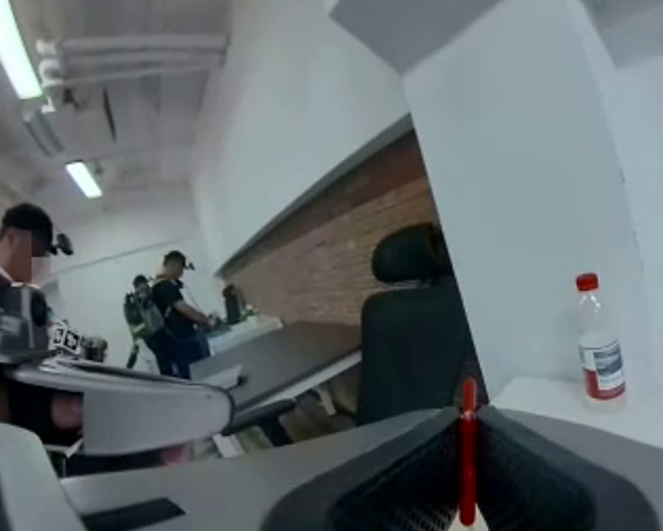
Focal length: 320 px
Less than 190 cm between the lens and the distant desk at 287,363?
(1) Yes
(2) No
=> (1) Yes
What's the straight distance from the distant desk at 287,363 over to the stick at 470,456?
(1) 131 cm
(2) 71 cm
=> (1) 131 cm
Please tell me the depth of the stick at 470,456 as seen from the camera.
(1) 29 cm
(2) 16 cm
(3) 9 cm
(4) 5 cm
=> (3) 9 cm
